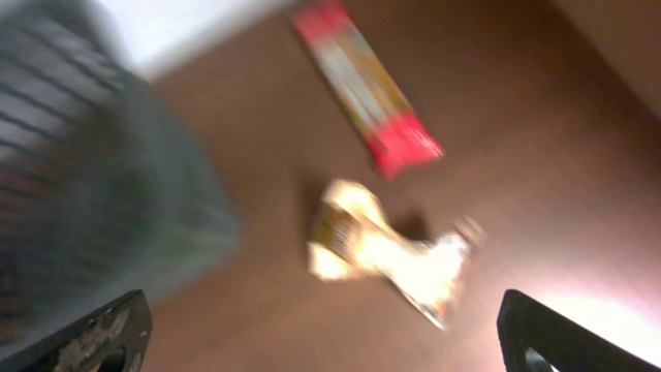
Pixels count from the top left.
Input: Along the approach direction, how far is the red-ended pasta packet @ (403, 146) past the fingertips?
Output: 39.6 centimetres more.
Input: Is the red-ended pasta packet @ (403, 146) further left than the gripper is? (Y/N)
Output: N
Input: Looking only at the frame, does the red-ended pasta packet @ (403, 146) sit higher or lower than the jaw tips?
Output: The red-ended pasta packet @ (403, 146) is higher in the frame.
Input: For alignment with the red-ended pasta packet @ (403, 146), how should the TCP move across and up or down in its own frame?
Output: It's 10.7 centimetres to the right and 8.0 centimetres down in the gripper's frame.
